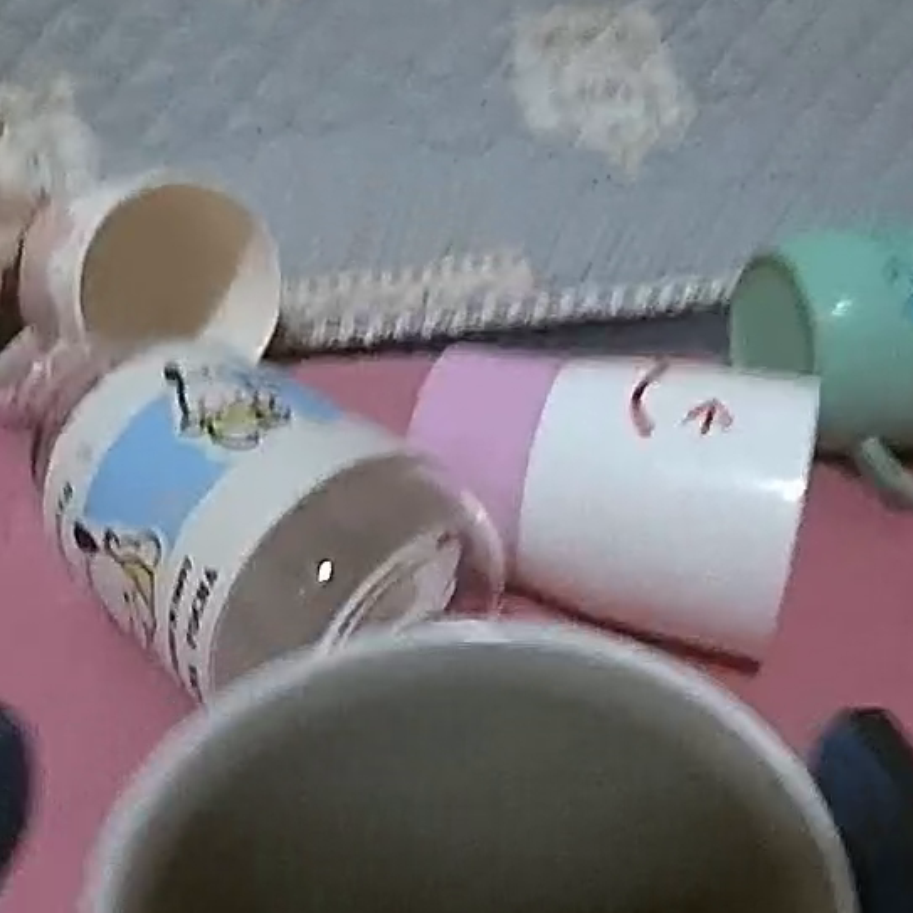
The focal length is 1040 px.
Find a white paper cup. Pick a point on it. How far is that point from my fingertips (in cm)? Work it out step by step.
Where the fingertips would meet: pixel (407, 697), depth ≈ 13.1 cm
White paper cup: pixel (131, 264), depth ≈ 35.2 cm
Forward = object depth − fingertip depth = 35.2 − 13.1 = 22.1 cm
Right of the fingertips ≈ -9.7 cm
Down from the fingertips ≈ -9.2 cm
Distance = √(forward² + right² + down²) = √(22.1² + (-9.7)² + (-9.2)²) = 25.8 cm
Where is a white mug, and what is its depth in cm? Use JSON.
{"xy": [394, 841], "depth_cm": 14.3}
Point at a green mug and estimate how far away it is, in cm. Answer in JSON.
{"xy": [898, 325], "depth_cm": 33.5}
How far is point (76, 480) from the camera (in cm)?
24.5
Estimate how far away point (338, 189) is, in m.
0.476
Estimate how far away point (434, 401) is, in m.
0.281
